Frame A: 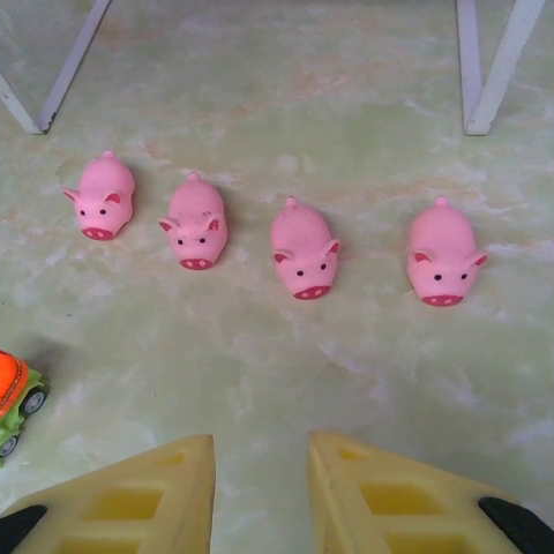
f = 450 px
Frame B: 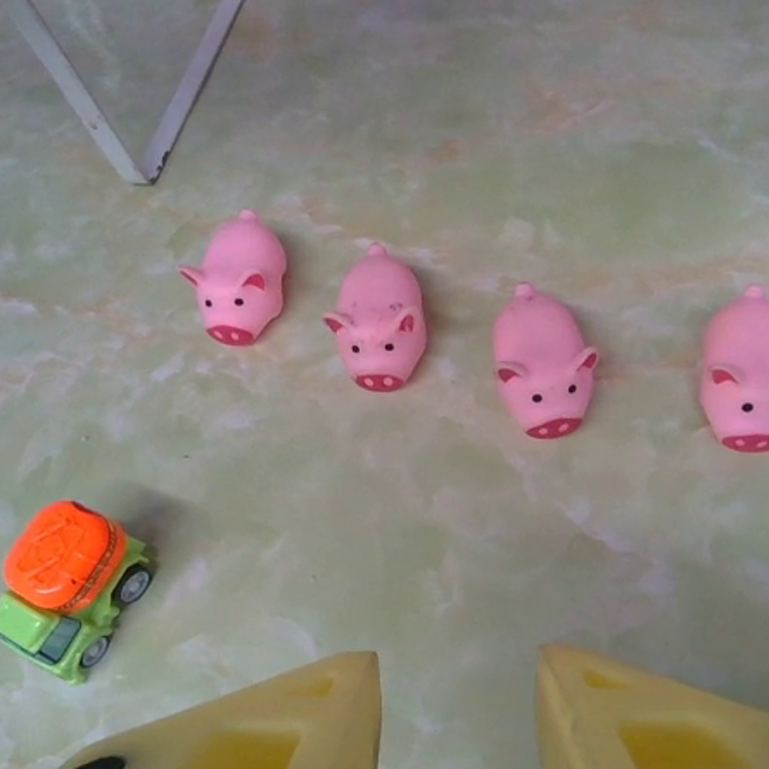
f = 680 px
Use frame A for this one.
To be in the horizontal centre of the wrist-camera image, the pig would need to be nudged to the left.
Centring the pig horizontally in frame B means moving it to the left.
